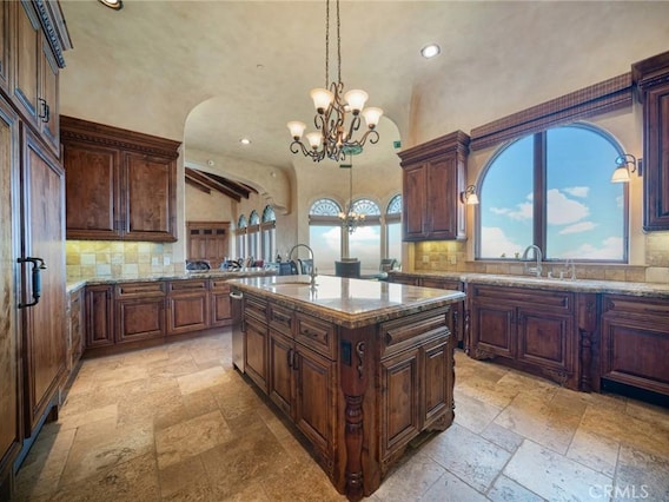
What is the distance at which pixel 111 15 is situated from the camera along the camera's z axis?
298 centimetres

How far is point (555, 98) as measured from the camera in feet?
9.47

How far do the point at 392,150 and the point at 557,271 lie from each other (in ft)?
16.5

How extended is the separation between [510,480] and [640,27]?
3751 millimetres

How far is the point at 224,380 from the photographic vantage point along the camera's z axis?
2749 millimetres

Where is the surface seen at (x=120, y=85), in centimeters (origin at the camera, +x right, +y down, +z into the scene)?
(-268, -209, 379)

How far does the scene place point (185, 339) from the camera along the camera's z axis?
13.2ft

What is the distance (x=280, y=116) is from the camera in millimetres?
5112

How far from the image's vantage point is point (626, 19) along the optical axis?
2421 mm

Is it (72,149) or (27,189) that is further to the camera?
(72,149)

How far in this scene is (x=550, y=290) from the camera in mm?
2444

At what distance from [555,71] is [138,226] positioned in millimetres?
5171

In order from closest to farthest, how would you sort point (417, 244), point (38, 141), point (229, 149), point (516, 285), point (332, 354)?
1. point (332, 354)
2. point (38, 141)
3. point (516, 285)
4. point (417, 244)
5. point (229, 149)

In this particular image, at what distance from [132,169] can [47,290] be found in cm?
238

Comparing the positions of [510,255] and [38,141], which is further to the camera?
[510,255]

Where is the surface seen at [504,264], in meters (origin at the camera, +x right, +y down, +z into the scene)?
(2.11, 0.17, 3.40)

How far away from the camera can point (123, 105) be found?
3.83 meters

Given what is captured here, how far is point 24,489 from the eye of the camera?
155cm

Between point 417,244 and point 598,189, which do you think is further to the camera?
point 417,244

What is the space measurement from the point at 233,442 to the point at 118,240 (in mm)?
3161

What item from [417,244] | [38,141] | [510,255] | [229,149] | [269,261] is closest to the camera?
[38,141]

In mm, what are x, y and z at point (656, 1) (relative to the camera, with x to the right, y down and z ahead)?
(2746, -2117, 2260)

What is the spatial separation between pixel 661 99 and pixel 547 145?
980 mm
